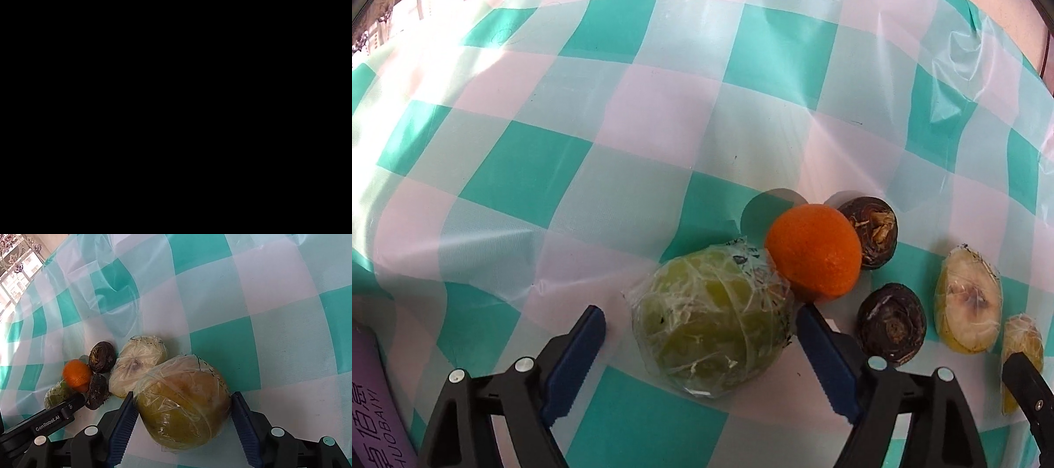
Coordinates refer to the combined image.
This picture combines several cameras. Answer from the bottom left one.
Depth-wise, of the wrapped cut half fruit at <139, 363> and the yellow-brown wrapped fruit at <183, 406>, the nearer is the yellow-brown wrapped fruit.
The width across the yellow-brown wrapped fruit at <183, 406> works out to 2 inches.
